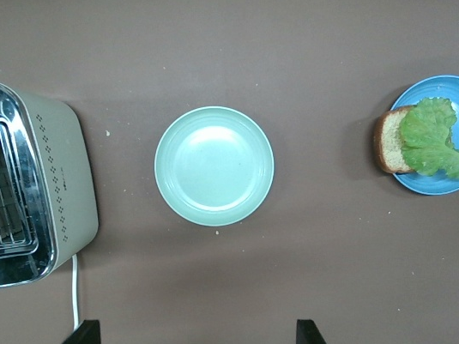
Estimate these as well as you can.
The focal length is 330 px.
1. Given that the toaster won't move, must the lettuce go left or right to reach it?
left
2. If the blue plate @ (214, 154) stays put, does the toaster need a nudge closer to the camera or farther from the camera to meet it?
farther
3. Which is it in the photo: is the blue plate @ (214, 154) to the left or to the right of the lettuce?
left
4. Is the blue plate @ (214, 154) too wide to be grasped by fingers that can open only to 28 cm? Reply YES or NO.
NO
